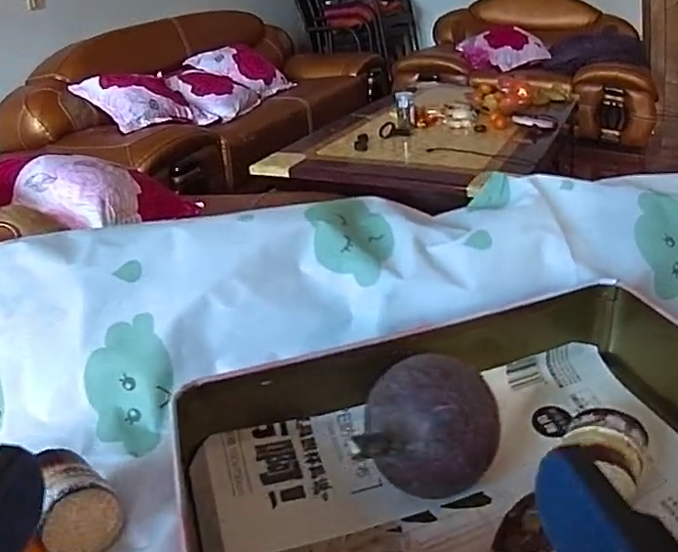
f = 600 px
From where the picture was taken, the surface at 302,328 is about 0.3 metres away.
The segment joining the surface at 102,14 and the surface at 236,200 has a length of 1.9 metres.
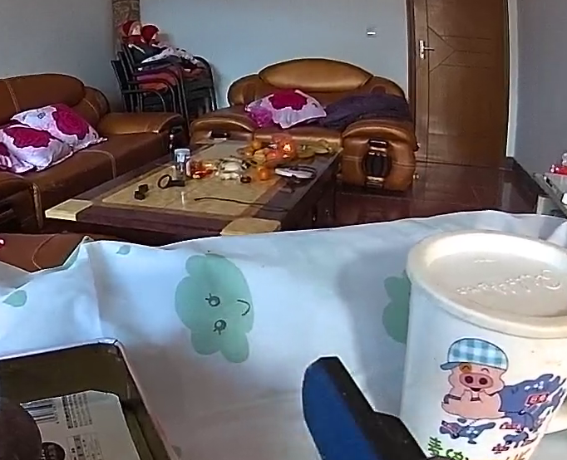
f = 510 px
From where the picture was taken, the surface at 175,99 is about 3.9 metres away.
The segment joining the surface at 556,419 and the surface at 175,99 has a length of 4.0 metres.
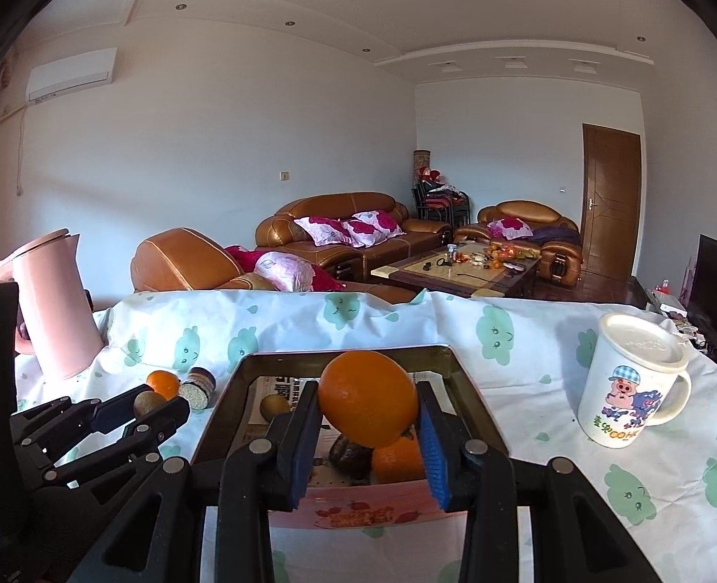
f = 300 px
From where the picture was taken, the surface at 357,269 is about 2.4 metres away.
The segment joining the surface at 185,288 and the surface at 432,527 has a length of 1.2 metres.
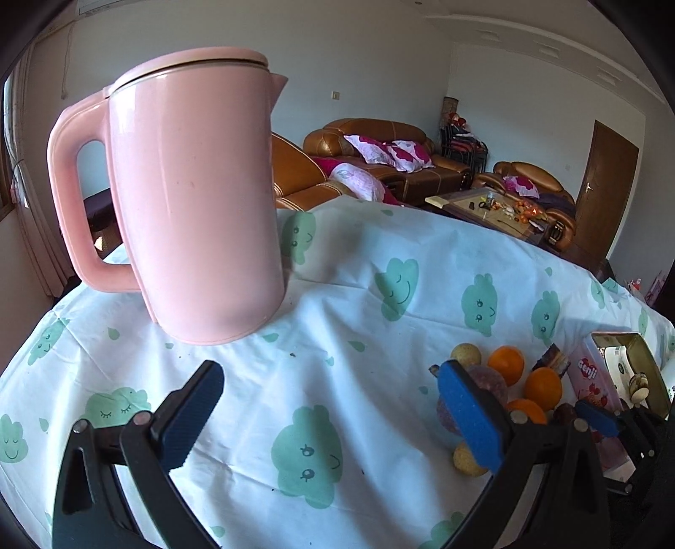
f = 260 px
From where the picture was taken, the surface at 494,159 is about 3.2 metres away.
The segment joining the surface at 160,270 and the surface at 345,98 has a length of 2.9 metres.
